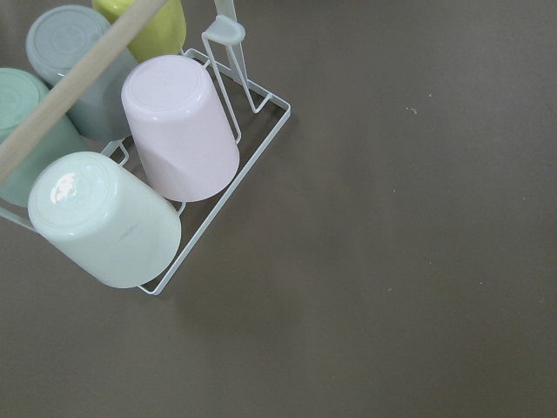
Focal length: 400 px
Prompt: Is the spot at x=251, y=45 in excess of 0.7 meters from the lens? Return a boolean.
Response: false

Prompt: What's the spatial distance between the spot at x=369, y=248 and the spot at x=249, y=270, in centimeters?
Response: 11.3

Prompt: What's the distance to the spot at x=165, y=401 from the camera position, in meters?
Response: 0.342

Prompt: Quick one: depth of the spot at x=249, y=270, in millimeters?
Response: 373

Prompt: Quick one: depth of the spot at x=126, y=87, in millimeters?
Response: 248

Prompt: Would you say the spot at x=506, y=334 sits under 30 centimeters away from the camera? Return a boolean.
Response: false

